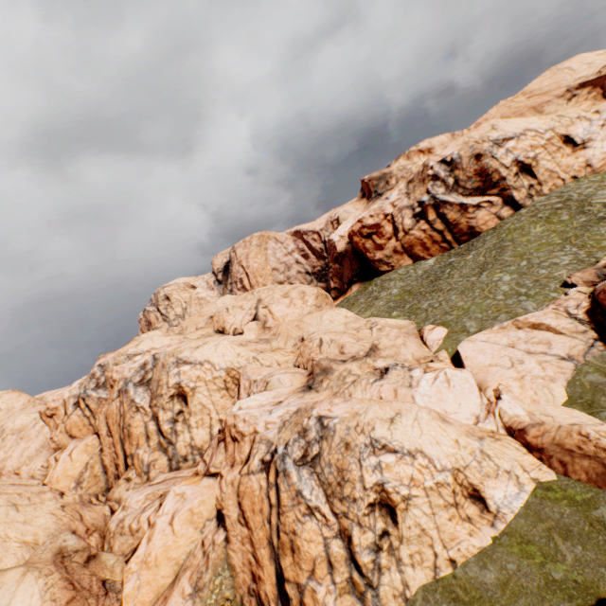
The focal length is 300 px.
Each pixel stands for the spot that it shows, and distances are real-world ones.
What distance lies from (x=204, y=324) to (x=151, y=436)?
26.7 m

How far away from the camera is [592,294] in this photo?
22.3 metres

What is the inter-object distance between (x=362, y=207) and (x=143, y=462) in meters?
64.7

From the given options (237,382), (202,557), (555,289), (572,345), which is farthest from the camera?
(237,382)

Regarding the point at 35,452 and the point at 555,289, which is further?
the point at 35,452

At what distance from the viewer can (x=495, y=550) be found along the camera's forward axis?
42.9 feet

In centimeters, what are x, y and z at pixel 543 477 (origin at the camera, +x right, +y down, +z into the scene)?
(1176, 853, 1479)

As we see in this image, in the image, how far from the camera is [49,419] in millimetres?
48312

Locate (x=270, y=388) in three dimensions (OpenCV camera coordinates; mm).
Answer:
(-3186, 8356, 29547)

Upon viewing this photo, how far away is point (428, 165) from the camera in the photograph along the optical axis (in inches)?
1927

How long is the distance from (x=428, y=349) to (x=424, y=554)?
17.3m

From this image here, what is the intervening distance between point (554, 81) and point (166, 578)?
84.3 metres

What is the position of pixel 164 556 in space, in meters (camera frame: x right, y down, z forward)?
(-8.98, 16.41, 19.62)

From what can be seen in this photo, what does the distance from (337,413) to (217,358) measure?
2156 centimetres

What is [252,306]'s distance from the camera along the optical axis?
5306 cm

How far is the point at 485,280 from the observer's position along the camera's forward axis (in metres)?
33.1

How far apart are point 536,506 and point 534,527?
3.58 feet

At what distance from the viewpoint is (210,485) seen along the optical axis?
22.7 metres

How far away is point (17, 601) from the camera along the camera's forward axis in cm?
1438

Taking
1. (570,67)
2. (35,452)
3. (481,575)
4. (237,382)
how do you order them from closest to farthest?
1. (481,575)
2. (237,382)
3. (35,452)
4. (570,67)

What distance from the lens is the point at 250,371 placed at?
34125 mm

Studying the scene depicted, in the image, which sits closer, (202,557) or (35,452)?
(202,557)

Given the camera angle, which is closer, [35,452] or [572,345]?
[572,345]
